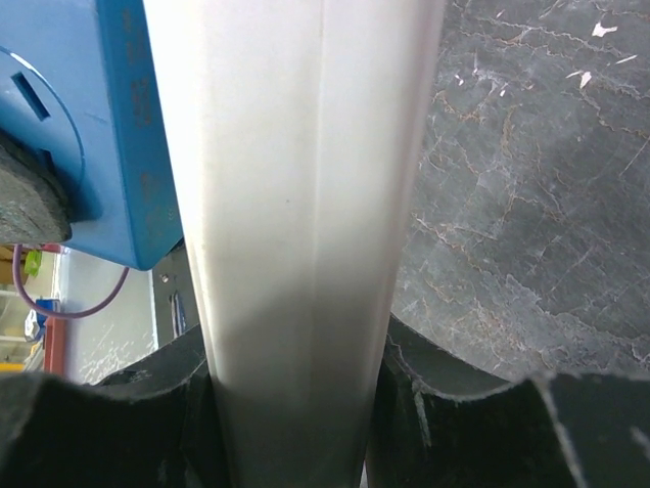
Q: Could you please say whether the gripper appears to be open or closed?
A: It isn't clear whether the gripper is open or closed, because the large white object in front of the camera blocks the view between the dark parts at the bottom.
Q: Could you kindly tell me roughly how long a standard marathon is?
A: A standard marathon is about 42.2 kilometres long, or roughly 26.2 miles.
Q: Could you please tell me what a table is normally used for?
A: A table is normally used as a flat surface for placing or working on things.
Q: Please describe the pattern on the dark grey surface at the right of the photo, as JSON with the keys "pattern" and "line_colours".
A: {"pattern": "marble-like veins", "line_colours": ["white", "brown"]}
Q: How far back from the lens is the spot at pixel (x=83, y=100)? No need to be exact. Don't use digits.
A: seven centimetres
